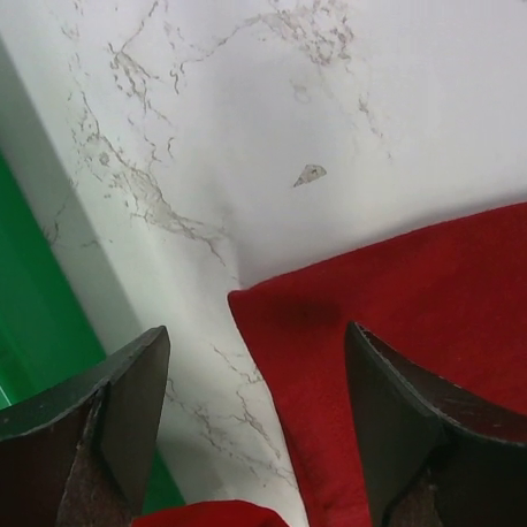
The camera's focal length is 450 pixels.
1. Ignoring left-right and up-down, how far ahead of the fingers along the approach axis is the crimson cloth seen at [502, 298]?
10 millimeters
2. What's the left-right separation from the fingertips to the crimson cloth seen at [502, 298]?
84 millimeters right
